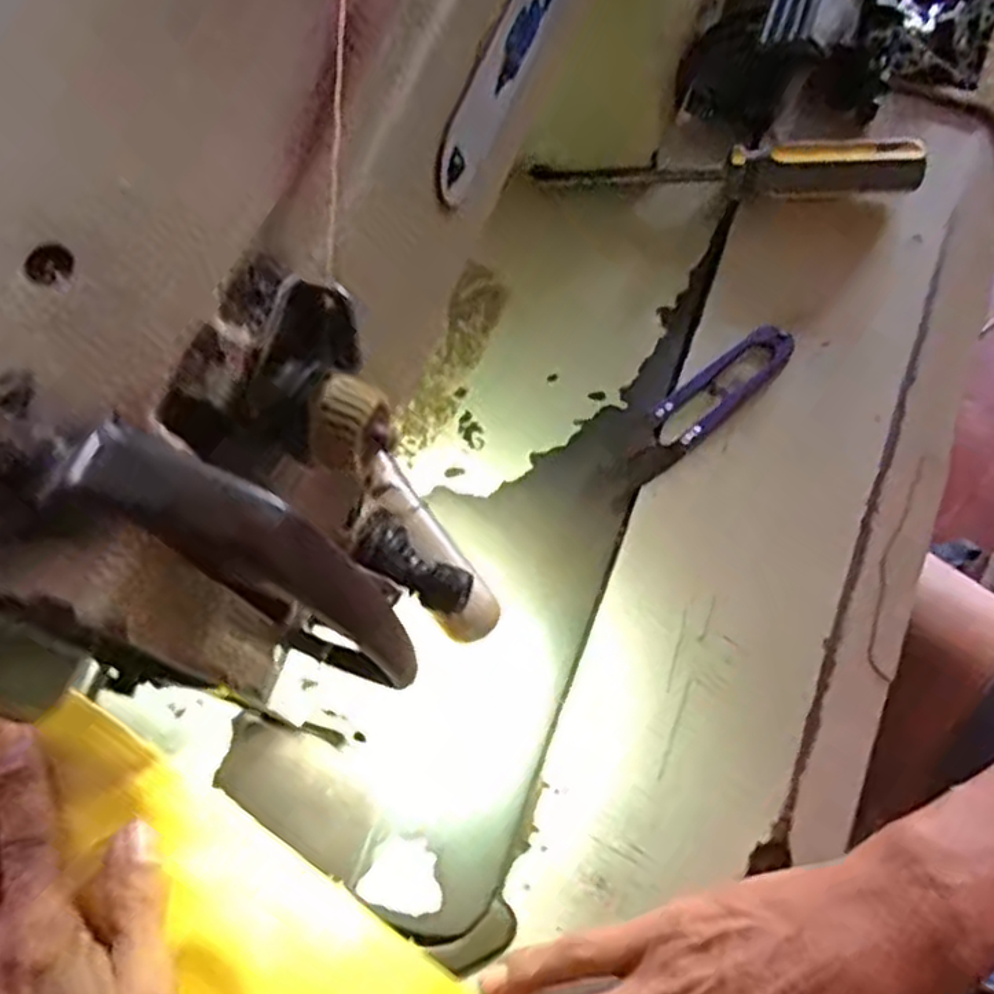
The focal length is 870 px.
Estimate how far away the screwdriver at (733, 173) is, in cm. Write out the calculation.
Opposite edges: (526, 178), (927, 165)
Real size across the view ~ 17.7 cm
Size in the image = sqrt((927 - 526)**2 + (178 - 165)**2) = 401 px
Depth = focal length * real size / size in the image = 870 * 17.7 / 401 = 38.4 cm
